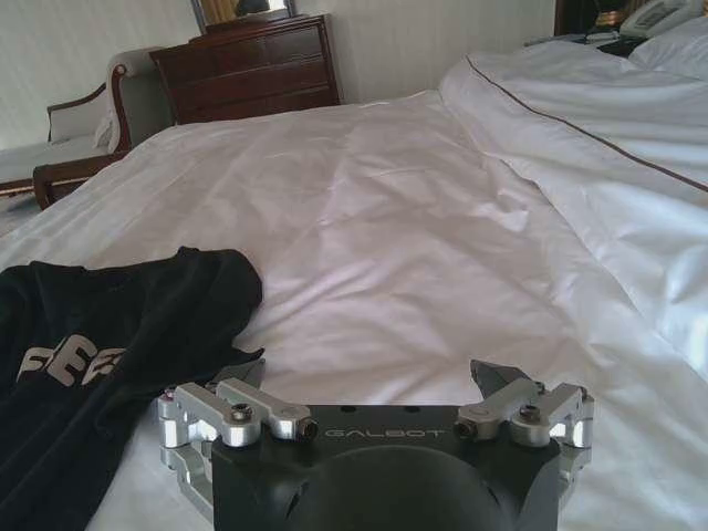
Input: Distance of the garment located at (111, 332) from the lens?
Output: 52.7 centimetres.
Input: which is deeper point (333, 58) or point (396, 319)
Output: Point (333, 58).
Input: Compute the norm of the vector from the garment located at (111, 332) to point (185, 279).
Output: 10.7 centimetres.
